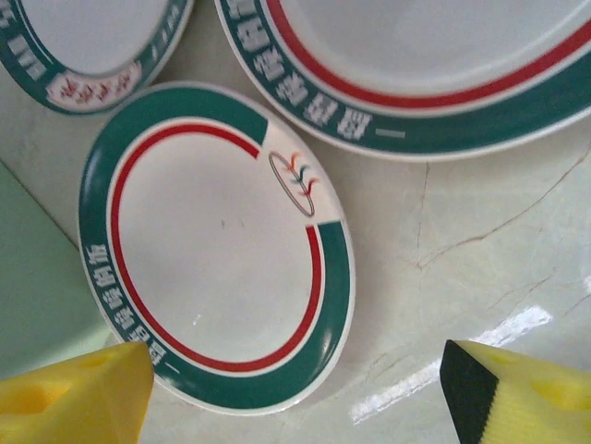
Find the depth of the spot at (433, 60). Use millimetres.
137 millimetres

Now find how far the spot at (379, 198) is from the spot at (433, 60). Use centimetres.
5.8 centimetres

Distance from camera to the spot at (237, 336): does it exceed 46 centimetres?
No

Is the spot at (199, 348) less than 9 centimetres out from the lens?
No

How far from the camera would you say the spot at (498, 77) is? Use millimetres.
128 millimetres

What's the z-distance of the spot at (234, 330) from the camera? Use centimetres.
20.4 centimetres

